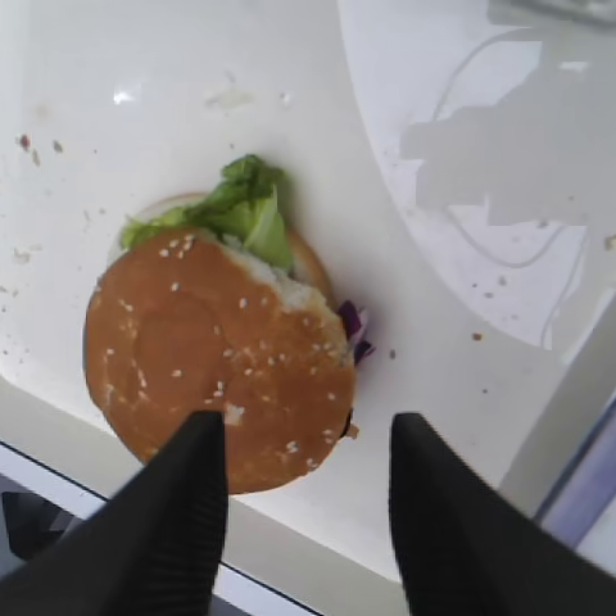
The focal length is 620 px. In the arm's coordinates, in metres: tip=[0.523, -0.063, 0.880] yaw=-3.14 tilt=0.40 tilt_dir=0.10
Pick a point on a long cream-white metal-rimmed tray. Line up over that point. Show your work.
Long cream-white metal-rimmed tray: at (483, 193)
Where the gripper would land: (428, 274)
Gap right in the picture ~ 0.014 m
Gap up in the picture ~ 0.029 m
Picture right, in the arm's axes = (cos(yaw), sin(yaw)) = (cos(-3.14), sin(-3.14)) = (-1.000, -0.002)
Picture up, in the arm's axes = (-sin(yaw), cos(yaw)) = (0.002, -1.000)
Move = gap right * picture right + gap up * picture up = 0.014 * (-1.000, -0.002) + 0.029 * (0.002, -1.000) = (-0.014, -0.029) m
Goal = tip + move = (0.523, -0.063) + (-0.014, -0.029) = (0.509, -0.092) m
Distance to move = sqrt((-0.014)**2 + (-0.029)**2) = 0.032 m
Lined up before moving (within 0.02 m)? 0.032 >= 0.02, so no
